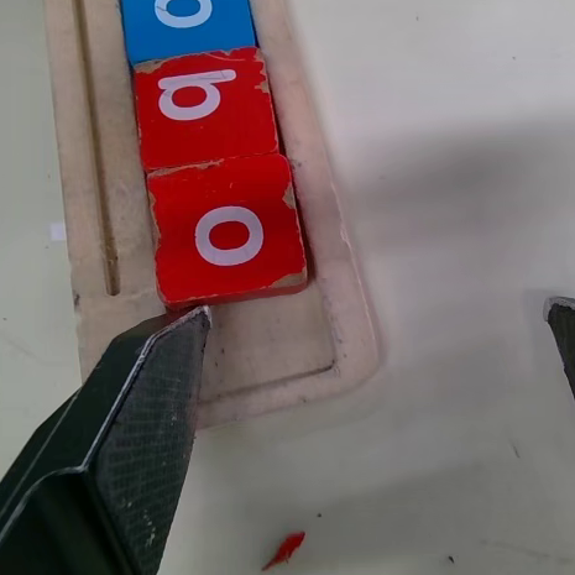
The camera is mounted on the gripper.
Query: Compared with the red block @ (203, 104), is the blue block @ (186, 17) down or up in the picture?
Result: up
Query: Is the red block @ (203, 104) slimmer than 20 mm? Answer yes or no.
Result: no
